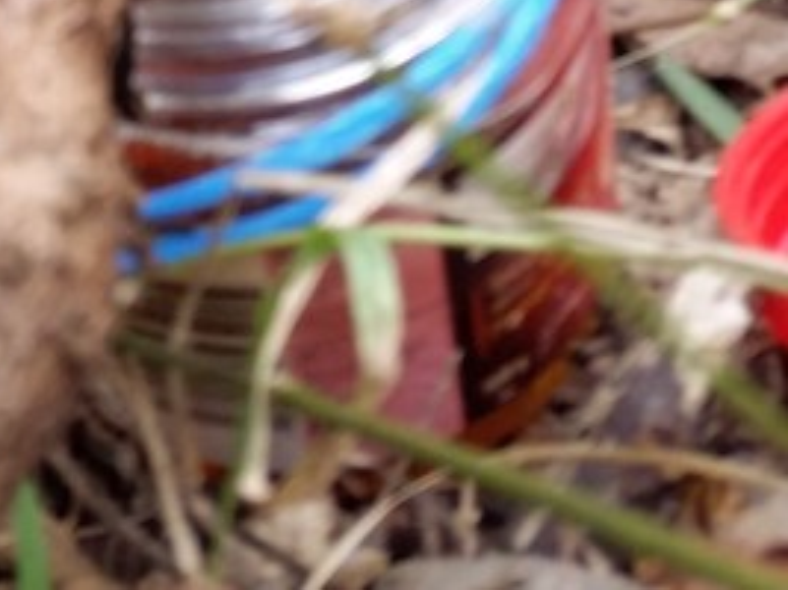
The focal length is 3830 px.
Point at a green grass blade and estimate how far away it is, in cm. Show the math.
Position in the image: (373, 305)
Endpoints: (364, 231), (385, 390)
Size in pixels = √((385 − 364)² + (390 − 231)²) = 160 px
True size ≈ 1.8 cm
Distance = focal length × true size ÷ size in pixels = 3830 × 1.8 ÷ 160 = 43.1 cm
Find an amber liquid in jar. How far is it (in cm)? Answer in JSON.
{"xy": [450, 296], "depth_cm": 46.8}
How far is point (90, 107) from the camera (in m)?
0.40
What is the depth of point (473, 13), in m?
0.46
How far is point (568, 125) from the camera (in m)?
0.48
